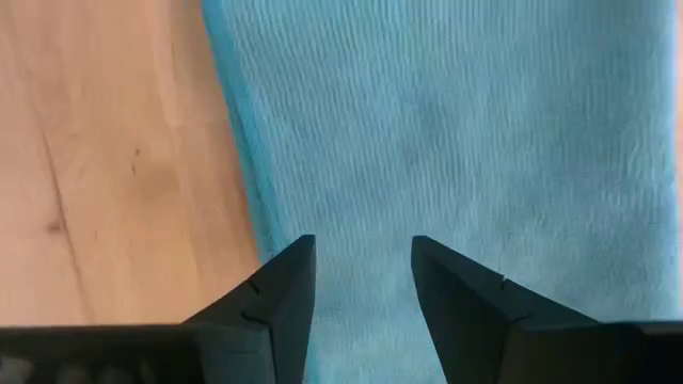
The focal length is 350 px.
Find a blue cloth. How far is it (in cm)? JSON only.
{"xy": [459, 122], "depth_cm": 12.0}
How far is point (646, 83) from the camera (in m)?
0.118
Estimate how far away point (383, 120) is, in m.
0.119
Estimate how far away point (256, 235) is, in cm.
12.7
